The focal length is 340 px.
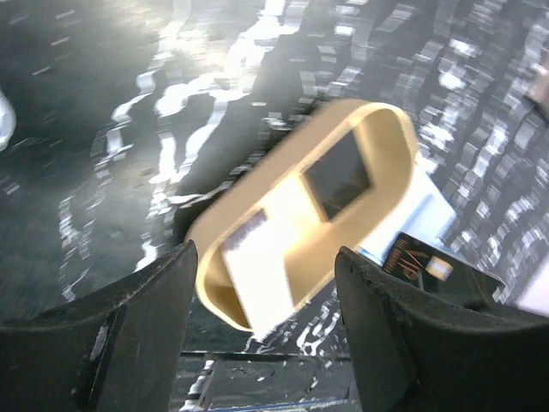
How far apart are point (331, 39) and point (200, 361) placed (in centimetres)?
28.5

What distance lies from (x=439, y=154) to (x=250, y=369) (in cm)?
29.0

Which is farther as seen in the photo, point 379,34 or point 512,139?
point 512,139

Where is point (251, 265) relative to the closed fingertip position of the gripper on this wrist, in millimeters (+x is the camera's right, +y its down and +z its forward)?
(-9, 17, 62)

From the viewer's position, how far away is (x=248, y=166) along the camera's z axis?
0.790 feet

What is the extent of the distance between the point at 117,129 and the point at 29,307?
12.6 centimetres

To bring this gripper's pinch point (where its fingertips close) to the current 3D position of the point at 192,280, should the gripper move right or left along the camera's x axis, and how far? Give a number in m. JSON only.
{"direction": "left", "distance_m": 0.031}

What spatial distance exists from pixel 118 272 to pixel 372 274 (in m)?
0.18

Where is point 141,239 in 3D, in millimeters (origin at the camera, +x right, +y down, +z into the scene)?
(-85, 21, 225)

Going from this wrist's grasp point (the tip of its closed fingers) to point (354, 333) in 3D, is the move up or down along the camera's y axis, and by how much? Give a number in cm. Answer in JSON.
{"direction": "down", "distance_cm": 2.4}

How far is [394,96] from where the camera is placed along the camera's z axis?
279mm

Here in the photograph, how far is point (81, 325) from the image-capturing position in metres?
0.06

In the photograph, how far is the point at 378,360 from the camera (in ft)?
0.29

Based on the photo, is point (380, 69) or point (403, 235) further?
point (403, 235)

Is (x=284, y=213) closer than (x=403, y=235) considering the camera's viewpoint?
Yes

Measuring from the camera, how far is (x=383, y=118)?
24.0 centimetres

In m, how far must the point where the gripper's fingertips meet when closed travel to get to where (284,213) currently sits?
0.12

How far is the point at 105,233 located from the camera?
21.2 centimetres

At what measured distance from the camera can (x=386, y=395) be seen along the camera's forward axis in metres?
0.08

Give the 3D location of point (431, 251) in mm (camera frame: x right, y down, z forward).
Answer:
(162, 42, 331)

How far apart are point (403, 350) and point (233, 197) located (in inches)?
6.38

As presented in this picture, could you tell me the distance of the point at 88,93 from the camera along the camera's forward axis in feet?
0.58

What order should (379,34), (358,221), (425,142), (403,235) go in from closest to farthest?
1. (379,34)
2. (358,221)
3. (425,142)
4. (403,235)

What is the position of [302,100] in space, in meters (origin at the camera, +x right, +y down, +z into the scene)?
(0.024, -0.077, 0.240)

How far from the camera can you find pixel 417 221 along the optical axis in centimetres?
34.9

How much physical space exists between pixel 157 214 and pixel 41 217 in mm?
65

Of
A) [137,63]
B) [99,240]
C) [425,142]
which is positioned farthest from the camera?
[425,142]
